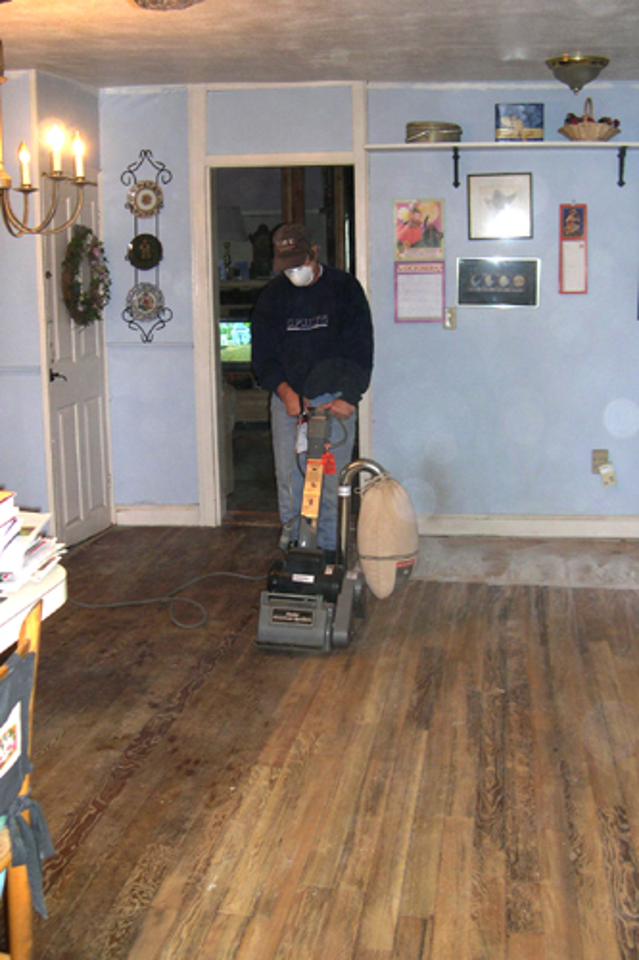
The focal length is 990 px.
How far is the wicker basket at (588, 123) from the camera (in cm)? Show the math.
Edges: (558, 129), (620, 129)
True size ~ 30.7 cm
Size in the image = 620 - 558 = 62 px
Depth = focal length * true size / size in the image = 990 * 30.7 / 62 = 490.2 cm
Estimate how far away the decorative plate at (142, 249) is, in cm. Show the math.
Edges: (144, 232), (144, 271)
True size ~ 20.8 cm
Size in the image = 271 - 232 = 39 px
Depth = focal length * true size / size in the image = 990 * 20.8 / 39 = 528.0 cm
